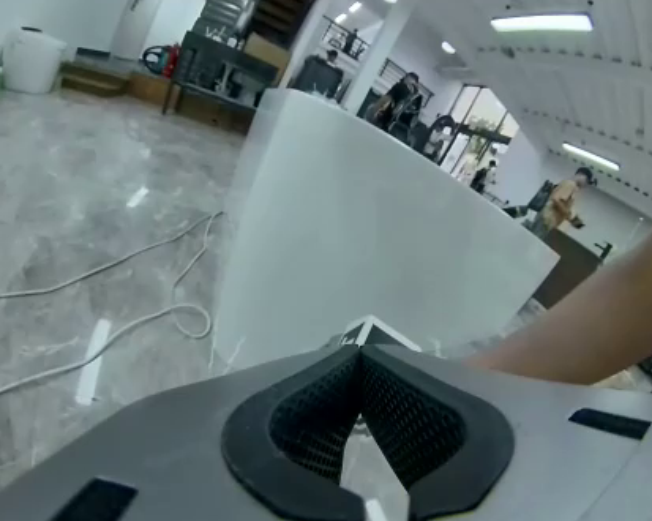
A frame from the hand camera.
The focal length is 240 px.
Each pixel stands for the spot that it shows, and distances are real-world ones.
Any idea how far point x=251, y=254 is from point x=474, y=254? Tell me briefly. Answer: Straight-line distance, point x=251, y=254 to point x=474, y=254: 20.1 in.
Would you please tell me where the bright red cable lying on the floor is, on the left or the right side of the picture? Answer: The cable on the floor is on the left side, but it is white rather than red.
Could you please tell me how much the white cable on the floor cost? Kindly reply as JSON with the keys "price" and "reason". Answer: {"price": null, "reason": "The price of the cable can't be told from the photo."}
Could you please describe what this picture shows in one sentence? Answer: A tilted wide-angle view from a gripper shows a bright indoor space with a grey marble-look floor, a large white partition or counter, a loose white cable, and several people in the background.
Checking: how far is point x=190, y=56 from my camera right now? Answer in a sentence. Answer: The camera sees point x=190, y=56 at a depth of 76.4 in.
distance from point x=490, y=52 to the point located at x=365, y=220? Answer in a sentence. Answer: The real-world distance between point x=490, y=52 and the point located at x=365, y=220 is approximately 177.3 in.
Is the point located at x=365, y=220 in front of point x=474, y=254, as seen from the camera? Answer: Yes
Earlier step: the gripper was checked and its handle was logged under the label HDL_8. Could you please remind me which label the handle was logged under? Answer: The handle was logged under the label HDL_8.
